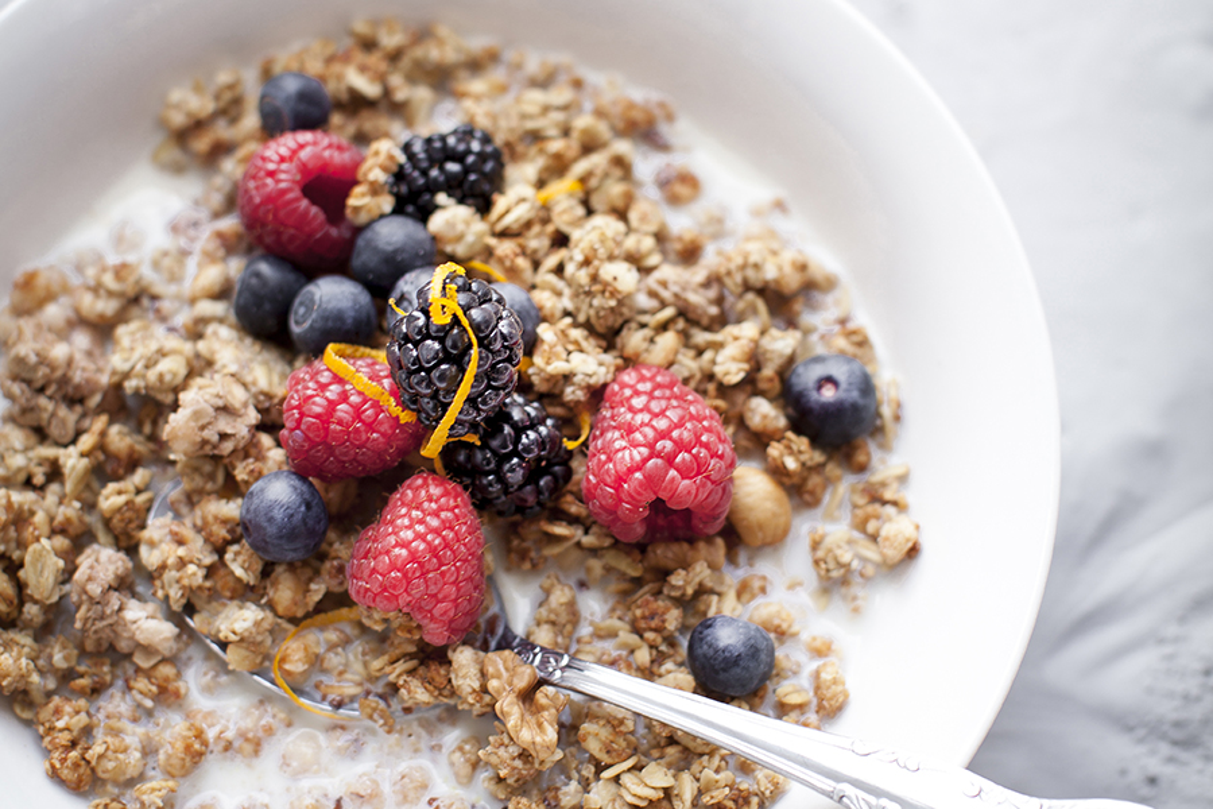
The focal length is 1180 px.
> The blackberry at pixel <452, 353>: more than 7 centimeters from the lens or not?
yep
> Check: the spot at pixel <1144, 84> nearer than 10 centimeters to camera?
nope
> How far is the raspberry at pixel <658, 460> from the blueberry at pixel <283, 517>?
Measured in 3D, the distance from the raspberry at pixel <658, 460> to the blueberry at pixel <283, 517> is 5.4 centimeters.
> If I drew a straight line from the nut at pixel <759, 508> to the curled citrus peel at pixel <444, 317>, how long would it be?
The distance of the nut at pixel <759, 508> from the curled citrus peel at pixel <444, 317> is about 5.9 centimeters.
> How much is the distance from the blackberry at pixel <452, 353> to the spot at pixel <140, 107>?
The blackberry at pixel <452, 353> and the spot at pixel <140, 107> are 8.6 centimeters apart.
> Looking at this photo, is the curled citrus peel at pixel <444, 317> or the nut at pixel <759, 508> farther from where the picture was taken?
Of the curled citrus peel at pixel <444, 317> and the nut at pixel <759, 508>, the more remote from the camera is the nut.
